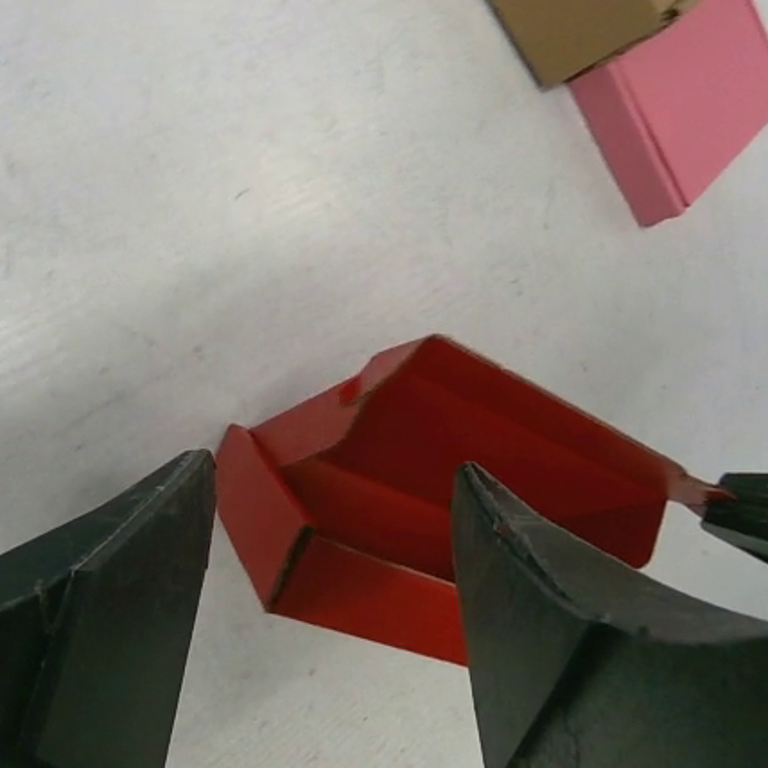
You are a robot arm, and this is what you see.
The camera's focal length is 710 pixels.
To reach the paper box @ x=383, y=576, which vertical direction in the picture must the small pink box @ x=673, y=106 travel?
down
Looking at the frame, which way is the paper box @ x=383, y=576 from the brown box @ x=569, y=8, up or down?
down
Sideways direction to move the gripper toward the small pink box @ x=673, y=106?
right
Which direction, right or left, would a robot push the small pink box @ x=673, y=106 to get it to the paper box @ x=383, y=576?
left
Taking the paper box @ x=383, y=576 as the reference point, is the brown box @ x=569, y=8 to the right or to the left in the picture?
right
